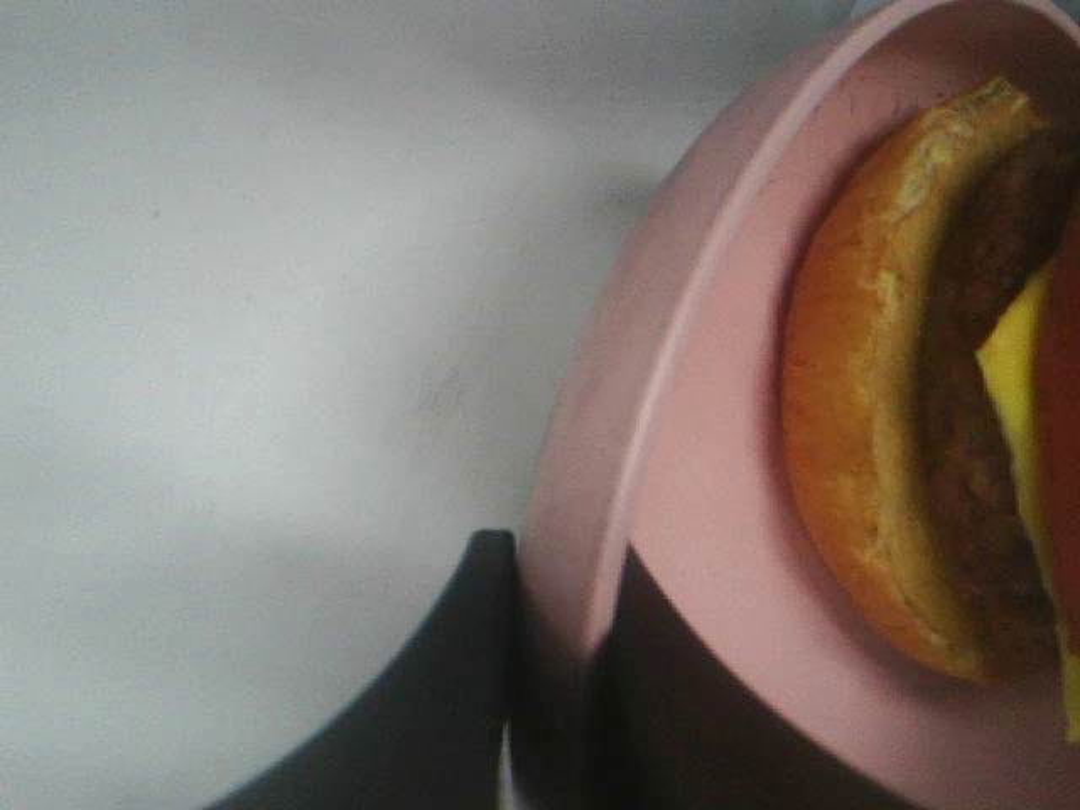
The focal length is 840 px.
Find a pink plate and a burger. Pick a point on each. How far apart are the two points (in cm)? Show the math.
Pink plate: at (696, 446), depth ~ 13.5 cm
Burger: at (932, 361), depth ~ 12.6 cm
Gap in the image plane ~ 3.6 cm
Depth gap = 13.5 - 12.6 = 0.9 cm
Total distance = sqrt(gap in the image plane**2 + depth gap**2) = sqrt(3.6**2 + 0.9**2) = 3.7 cm
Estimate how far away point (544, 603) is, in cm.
9.1
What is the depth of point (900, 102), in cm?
13.8
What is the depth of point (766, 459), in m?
0.144
